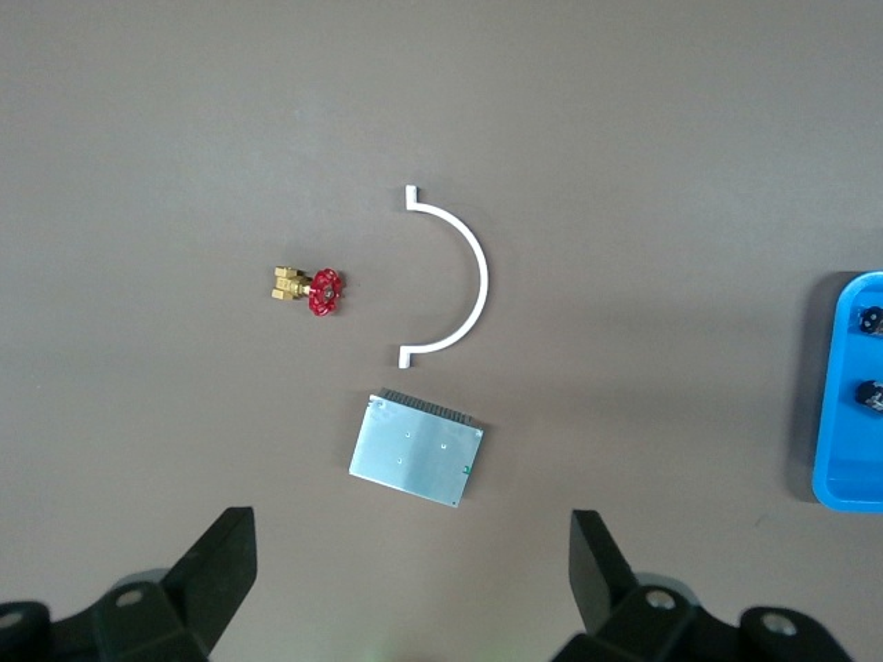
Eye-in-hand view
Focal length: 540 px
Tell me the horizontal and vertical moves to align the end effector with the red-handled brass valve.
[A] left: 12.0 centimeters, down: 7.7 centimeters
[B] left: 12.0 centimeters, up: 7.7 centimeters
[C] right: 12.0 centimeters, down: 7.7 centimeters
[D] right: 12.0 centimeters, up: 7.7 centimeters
B

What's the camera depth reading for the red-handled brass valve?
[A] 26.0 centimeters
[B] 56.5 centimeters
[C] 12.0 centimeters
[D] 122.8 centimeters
B

